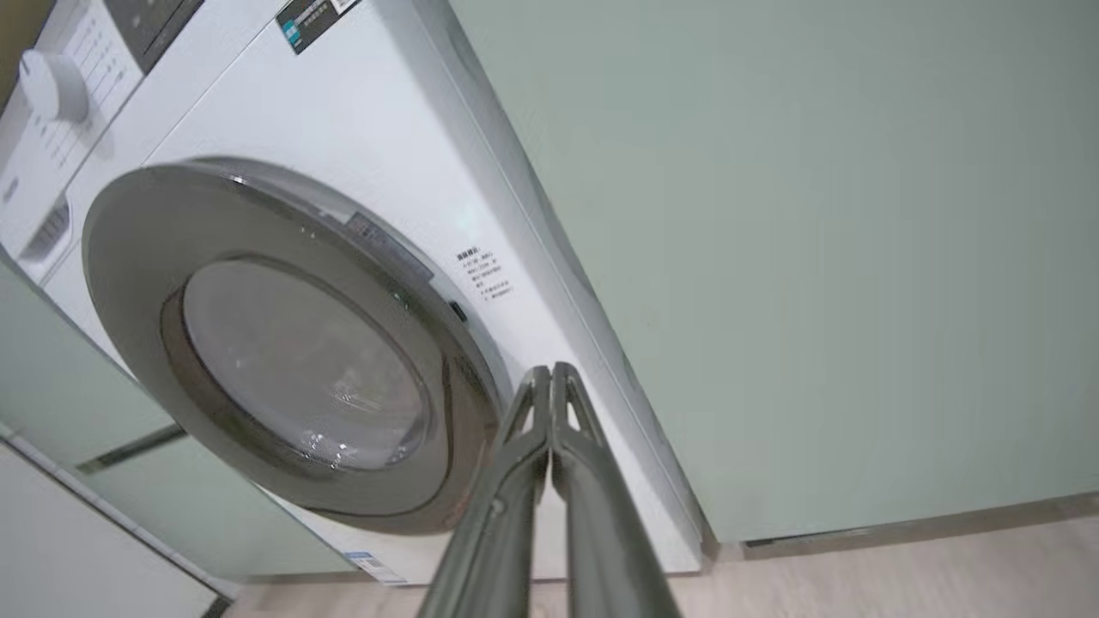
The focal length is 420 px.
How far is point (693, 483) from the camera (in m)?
0.443
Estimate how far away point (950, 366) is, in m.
0.317
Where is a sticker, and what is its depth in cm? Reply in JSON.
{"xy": [482, 267], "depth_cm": 33.4}
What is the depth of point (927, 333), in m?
0.306
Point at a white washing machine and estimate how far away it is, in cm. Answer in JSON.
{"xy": [280, 224], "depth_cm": 31.2}
